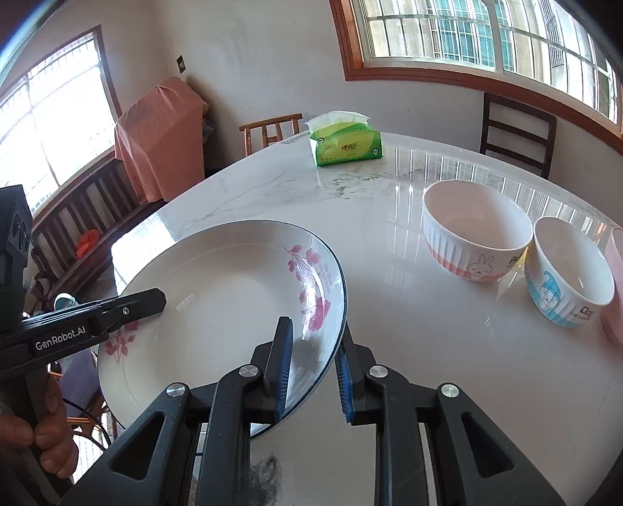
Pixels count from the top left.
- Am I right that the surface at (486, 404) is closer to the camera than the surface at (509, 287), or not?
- yes
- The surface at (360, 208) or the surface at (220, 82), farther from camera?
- the surface at (220, 82)
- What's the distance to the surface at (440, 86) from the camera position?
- 703 mm
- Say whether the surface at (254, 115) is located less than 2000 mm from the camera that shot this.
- yes
